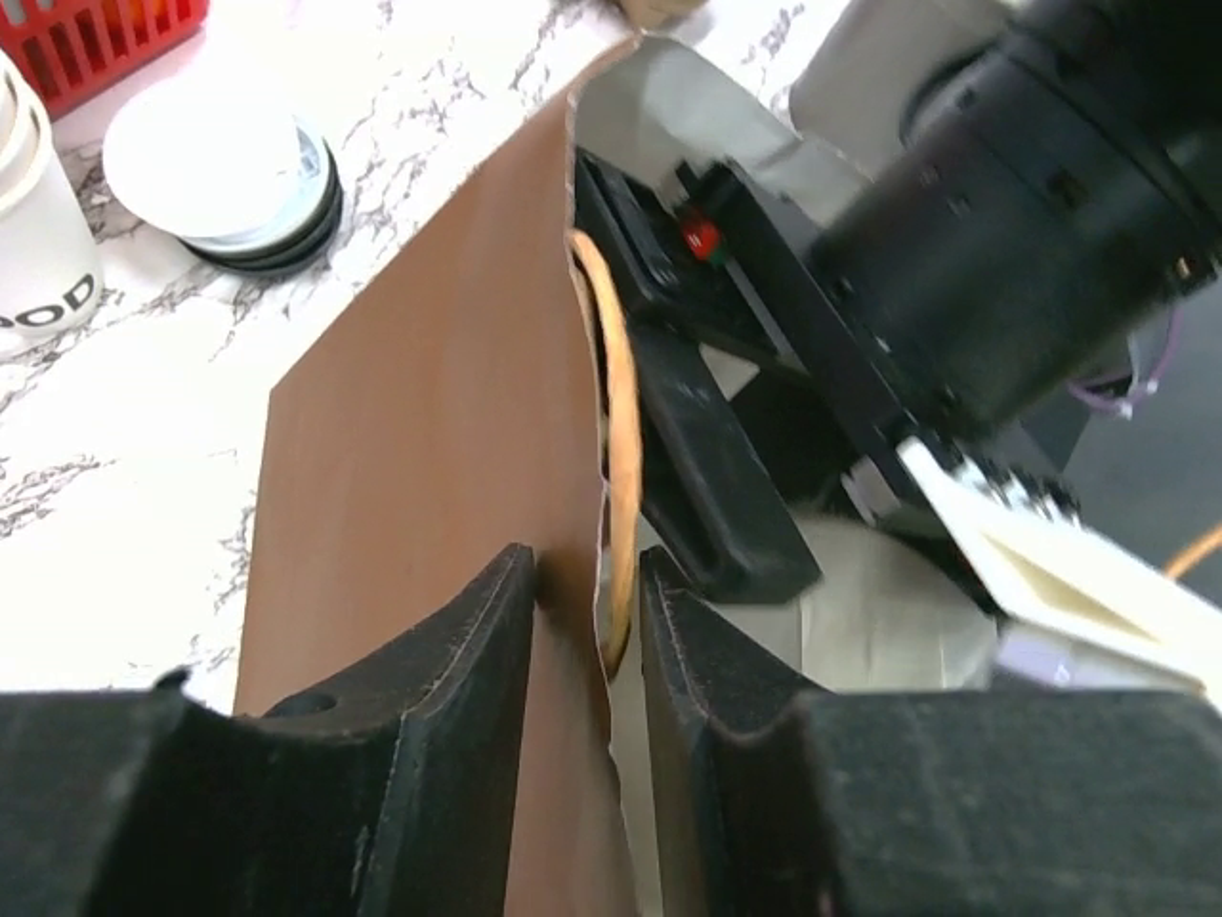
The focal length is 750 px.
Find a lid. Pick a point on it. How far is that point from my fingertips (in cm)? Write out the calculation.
Where the fingertips would meet: at (583, 562), depth ~ 14.9 cm
Lid: at (201, 153), depth ~ 38.1 cm
Forward = object depth - fingertip depth = 38.1 - 14.9 = 23.2 cm
Right of the fingertips ~ -20.7 cm
Down from the fingertips ~ -18.0 cm
Total distance = sqrt(forward**2 + right**2 + down**2) = sqrt(23.2**2 + (-20.7)**2 + (-18.0)**2) = 35.9 cm
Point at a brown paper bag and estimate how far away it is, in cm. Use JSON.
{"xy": [434, 425], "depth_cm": 18.7}
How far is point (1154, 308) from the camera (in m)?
0.128
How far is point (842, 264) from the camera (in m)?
0.142
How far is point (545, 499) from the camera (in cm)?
14.0
